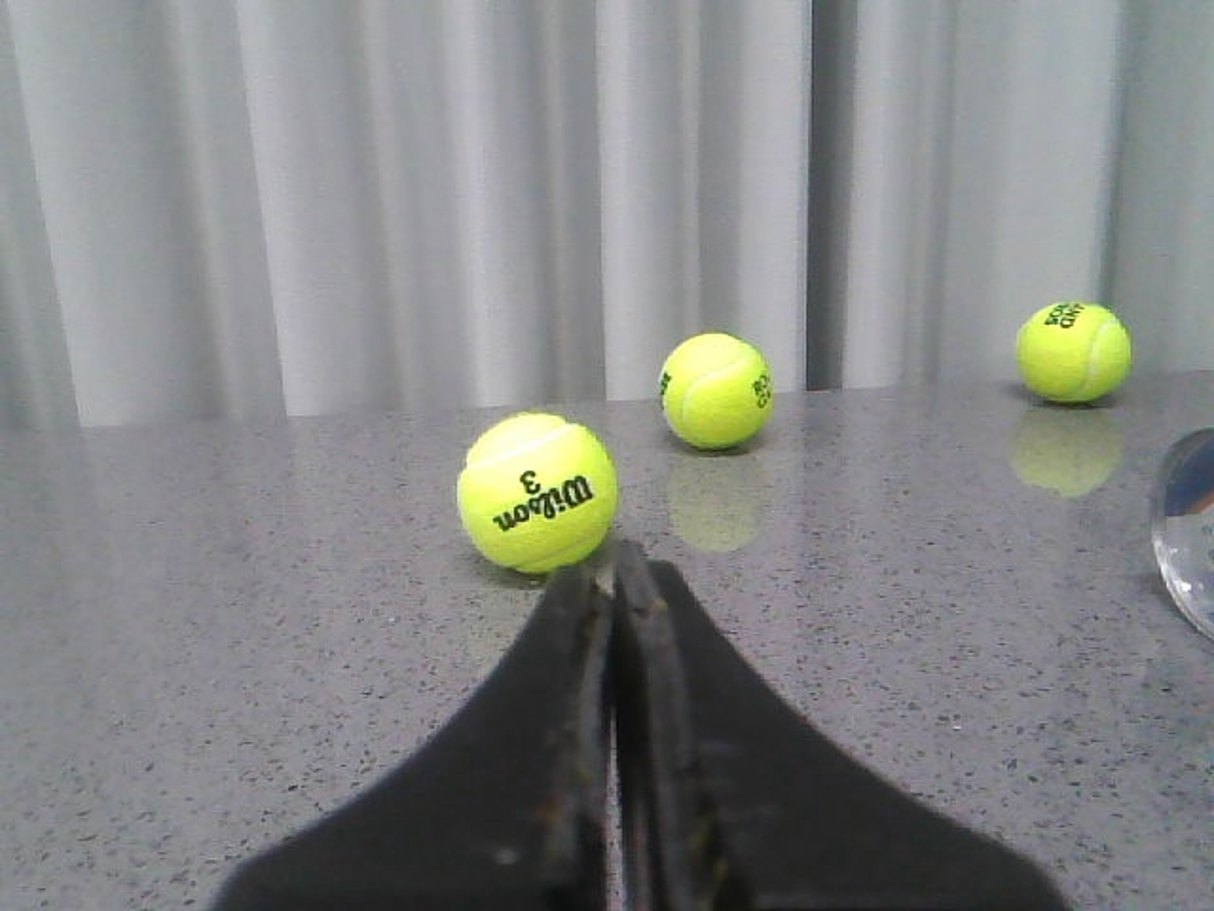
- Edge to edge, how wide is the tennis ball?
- 67 millimetres
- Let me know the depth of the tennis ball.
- 372 millimetres
